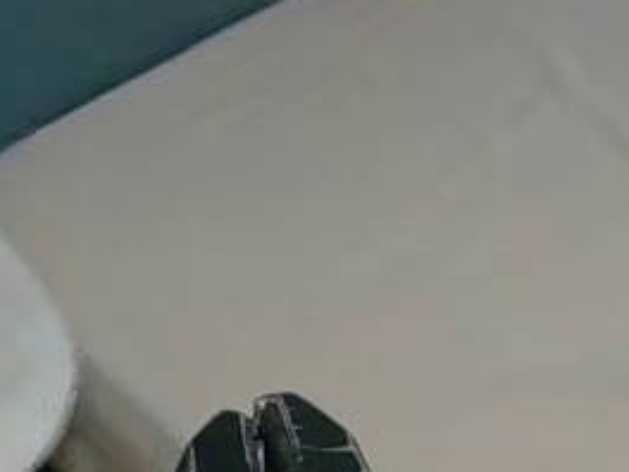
Is pixel [279, 199] nearer to the point the photo was taken from than pixel [506, 67]?
Answer: Yep
What's the camera's distance to pixel [511, 199]?
Answer: 33.9 inches
More than 70 inches between the camera and pixel [141, 392]?
Answer: Nope
Determine whether pixel [175, 389] is located at a distance greater than 20 inches from the camera.
Answer: Yep
What is the depth value of pixel [44, 380]?
Answer: 28.8 inches
What's the length of the vector from pixel [506, 67] to pixel [175, 389]?
Answer: 19.3 inches
Tell me how far into the scene pixel [215, 430] sits, measured from the camera.
Answer: 3.7 inches
